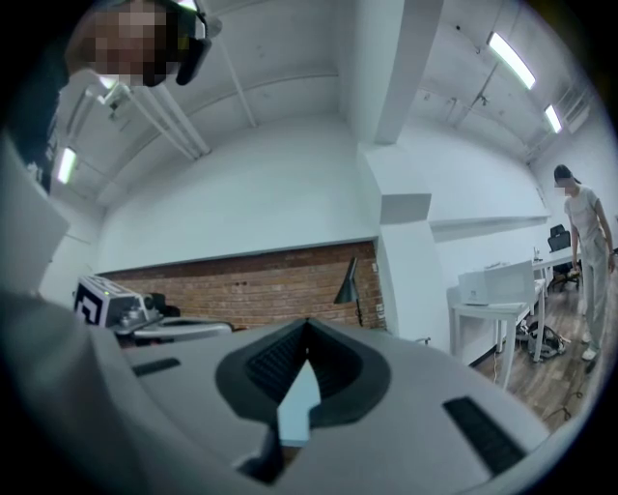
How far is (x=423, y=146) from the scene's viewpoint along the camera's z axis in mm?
1151

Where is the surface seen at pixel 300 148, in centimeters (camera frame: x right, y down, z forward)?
(-9.9, -93.2, 119.2)

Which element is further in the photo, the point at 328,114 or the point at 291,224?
the point at 328,114

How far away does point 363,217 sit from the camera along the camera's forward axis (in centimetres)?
99.1

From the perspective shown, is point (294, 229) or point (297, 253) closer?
point (294, 229)

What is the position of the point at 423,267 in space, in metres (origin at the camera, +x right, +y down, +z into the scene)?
(0.739, 0.125, 0.812)

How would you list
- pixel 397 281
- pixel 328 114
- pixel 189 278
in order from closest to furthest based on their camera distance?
pixel 397 281
pixel 189 278
pixel 328 114

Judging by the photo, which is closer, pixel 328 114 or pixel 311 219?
pixel 311 219

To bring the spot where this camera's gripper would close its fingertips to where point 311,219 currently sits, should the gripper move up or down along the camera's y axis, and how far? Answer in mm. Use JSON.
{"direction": "up", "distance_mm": 252}

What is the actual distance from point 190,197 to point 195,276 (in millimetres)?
780

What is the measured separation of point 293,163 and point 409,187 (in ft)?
3.065

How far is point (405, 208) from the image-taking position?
2.769ft

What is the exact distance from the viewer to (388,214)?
86.8cm

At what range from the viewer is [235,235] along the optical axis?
1.013m

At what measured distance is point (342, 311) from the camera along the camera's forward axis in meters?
0.967

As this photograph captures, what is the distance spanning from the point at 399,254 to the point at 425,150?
4.290 feet

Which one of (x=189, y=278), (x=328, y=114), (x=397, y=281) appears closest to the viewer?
(x=397, y=281)

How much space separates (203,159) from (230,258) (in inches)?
50.37

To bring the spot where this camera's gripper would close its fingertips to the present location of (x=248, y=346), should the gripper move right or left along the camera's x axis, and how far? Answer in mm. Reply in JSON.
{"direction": "left", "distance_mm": 26}

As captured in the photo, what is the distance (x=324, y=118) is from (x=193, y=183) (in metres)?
1.602

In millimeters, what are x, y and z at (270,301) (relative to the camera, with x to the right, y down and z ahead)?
(-300, 391, 1017)

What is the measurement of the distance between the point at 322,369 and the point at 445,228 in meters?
1.579

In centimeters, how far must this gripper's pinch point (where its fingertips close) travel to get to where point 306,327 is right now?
1.1

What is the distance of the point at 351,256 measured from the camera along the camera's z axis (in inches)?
41.71

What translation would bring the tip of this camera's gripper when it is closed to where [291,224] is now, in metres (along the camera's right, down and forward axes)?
(-0.135, -0.219, 0.897)

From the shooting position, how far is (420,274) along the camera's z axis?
0.805m

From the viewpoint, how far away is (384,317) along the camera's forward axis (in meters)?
0.931
